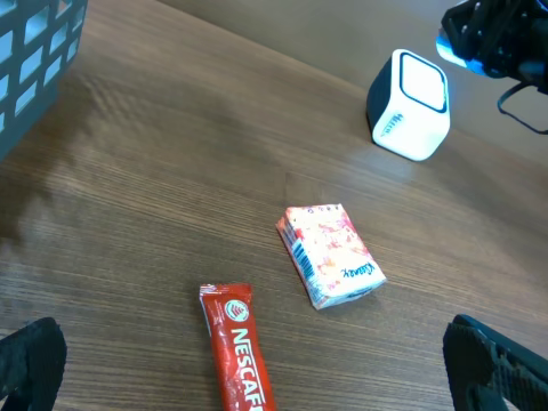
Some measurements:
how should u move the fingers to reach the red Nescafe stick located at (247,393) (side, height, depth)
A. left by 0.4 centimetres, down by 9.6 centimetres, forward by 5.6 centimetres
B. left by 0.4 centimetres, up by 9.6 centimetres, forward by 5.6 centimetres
A. left by 0.4 centimetres, down by 9.6 centimetres, forward by 5.6 centimetres
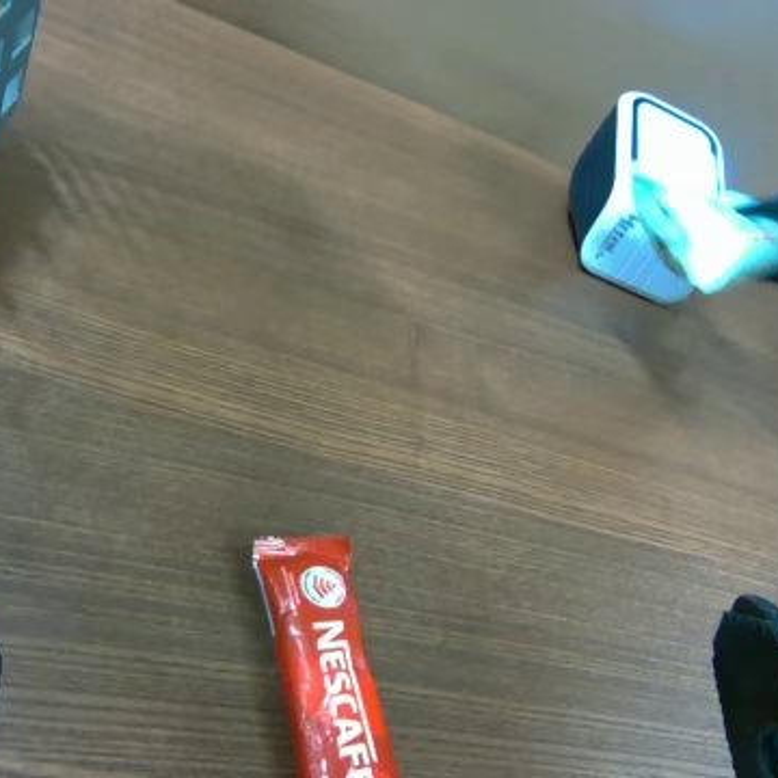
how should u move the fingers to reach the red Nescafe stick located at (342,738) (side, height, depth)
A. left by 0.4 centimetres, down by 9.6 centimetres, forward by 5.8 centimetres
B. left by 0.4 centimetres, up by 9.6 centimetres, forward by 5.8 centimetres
A. left by 0.4 centimetres, down by 9.6 centimetres, forward by 5.8 centimetres
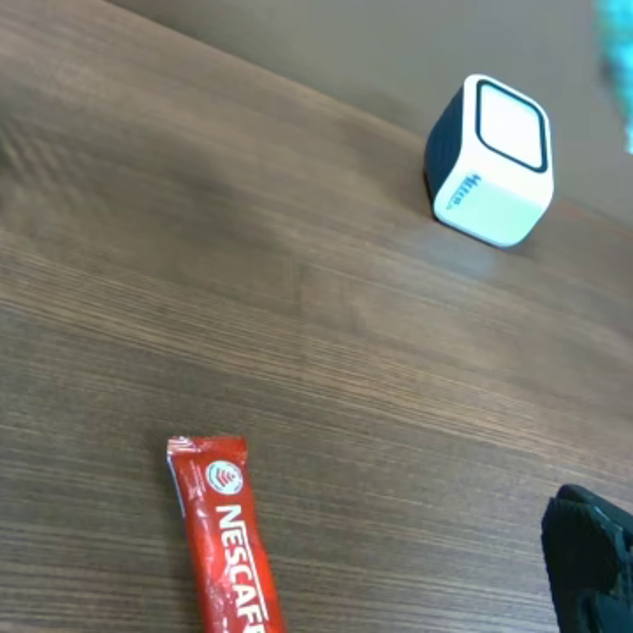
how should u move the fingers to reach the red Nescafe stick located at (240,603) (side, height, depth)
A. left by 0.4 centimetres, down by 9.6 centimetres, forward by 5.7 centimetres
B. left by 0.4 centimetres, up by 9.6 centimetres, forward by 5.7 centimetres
A. left by 0.4 centimetres, down by 9.6 centimetres, forward by 5.7 centimetres
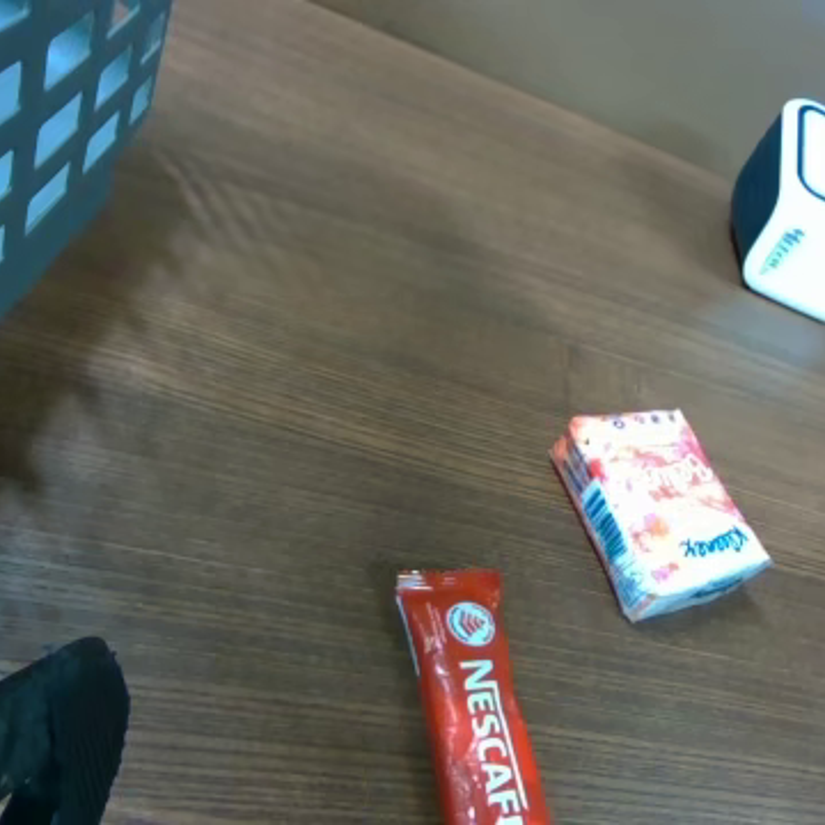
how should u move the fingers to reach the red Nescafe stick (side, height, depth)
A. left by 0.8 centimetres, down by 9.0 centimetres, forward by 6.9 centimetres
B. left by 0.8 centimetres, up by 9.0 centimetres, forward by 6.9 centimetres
A. left by 0.8 centimetres, down by 9.0 centimetres, forward by 6.9 centimetres
